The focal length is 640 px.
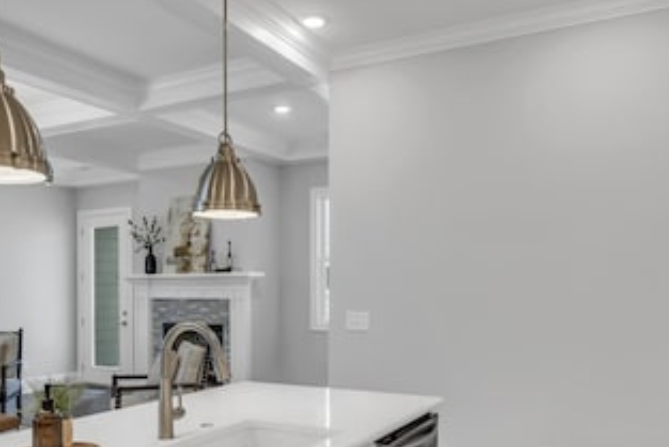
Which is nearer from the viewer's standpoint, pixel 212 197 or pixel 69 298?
pixel 212 197

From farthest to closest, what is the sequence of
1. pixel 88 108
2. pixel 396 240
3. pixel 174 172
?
pixel 174 172, pixel 88 108, pixel 396 240

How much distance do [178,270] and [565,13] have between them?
4.65 m

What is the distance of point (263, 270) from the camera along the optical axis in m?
6.62

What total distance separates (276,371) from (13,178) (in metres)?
5.29

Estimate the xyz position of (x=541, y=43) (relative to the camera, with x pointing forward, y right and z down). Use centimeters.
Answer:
(371, 115, -98)

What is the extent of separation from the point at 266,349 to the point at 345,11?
151 inches

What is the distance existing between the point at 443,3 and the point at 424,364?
2.04m

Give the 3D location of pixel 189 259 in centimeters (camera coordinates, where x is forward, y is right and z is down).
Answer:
(674, -156, 41)

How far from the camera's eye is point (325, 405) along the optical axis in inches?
94.6

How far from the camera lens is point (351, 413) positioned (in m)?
2.26

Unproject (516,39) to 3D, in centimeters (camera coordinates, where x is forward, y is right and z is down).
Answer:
(378, 103, -102)

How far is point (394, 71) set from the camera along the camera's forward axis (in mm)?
4107

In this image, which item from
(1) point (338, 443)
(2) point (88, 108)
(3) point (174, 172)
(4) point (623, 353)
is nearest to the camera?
(1) point (338, 443)

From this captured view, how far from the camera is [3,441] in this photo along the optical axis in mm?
1792

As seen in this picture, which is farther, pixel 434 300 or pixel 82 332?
pixel 82 332

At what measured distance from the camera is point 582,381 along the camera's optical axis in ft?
11.3

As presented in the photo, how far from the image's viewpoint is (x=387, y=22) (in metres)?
3.78

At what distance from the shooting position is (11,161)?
1359 mm

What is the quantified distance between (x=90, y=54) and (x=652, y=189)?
3.50 meters

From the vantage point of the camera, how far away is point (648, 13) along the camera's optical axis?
348 centimetres

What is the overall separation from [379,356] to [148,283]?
379cm

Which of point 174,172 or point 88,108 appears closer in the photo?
point 88,108
